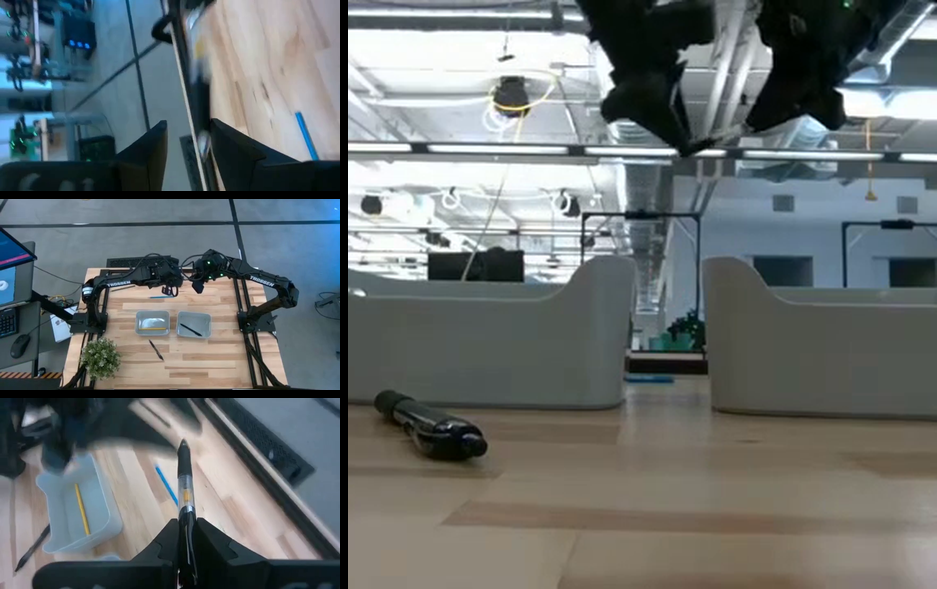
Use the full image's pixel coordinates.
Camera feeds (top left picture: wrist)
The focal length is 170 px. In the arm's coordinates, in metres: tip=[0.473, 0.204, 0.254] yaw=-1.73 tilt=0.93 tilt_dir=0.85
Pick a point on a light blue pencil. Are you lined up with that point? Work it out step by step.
Light blue pencil: at (307, 135)
Spot straight below the gripper: (296, 118)
Gap right in the image: about 0.012 m
Gap up in the image: about -0.025 m
Image right, in the arm's axes = (cos(yaw), sin(yaw)) = (cos(-1.73), sin(-1.73)) = (-0.159, -0.987)
Image up, in the arm's axes = (-sin(yaw), cos(yaw)) = (0.987, -0.159)
Move = gap right * image right + gap up * image up = 0.012 * (-0.159, -0.987) + (-0.025) * (0.987, -0.159) = (-0.027, -0.008) m
Target = tip + move = (0.473, 0.204) + (-0.027, -0.008) = (0.446, 0.196) m
Distance to move = sqrt((-0.027)^2 + (-0.008)^2) = 0.028 m
Lined up (within 0.02 m)? 0.028 >= 0.02, so no
